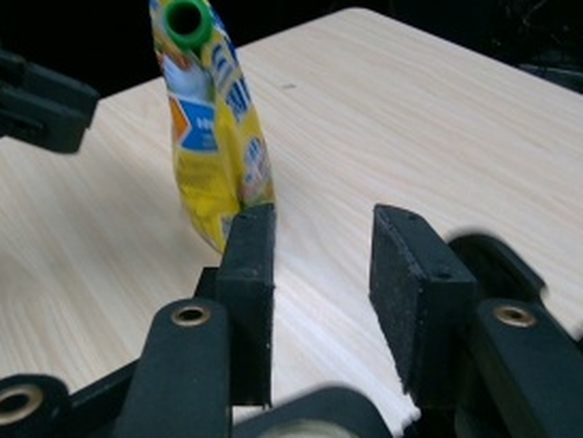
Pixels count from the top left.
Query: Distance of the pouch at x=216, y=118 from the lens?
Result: 235 millimetres
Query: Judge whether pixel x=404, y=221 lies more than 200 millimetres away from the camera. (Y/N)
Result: N
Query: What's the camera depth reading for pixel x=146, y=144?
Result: 424 millimetres
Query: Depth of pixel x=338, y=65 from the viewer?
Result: 526 millimetres
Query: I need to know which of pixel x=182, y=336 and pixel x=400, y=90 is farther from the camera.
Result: pixel x=400, y=90
